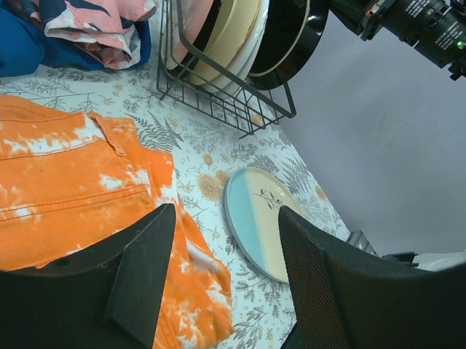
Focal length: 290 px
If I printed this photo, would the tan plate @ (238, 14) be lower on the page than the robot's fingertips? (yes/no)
no
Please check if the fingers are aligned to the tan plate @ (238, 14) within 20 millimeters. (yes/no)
no
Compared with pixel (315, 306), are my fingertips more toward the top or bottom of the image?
top
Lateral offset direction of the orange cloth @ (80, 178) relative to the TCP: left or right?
left
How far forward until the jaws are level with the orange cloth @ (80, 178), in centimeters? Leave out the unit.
8.5
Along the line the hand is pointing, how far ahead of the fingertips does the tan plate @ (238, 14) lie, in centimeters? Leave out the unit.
37.4
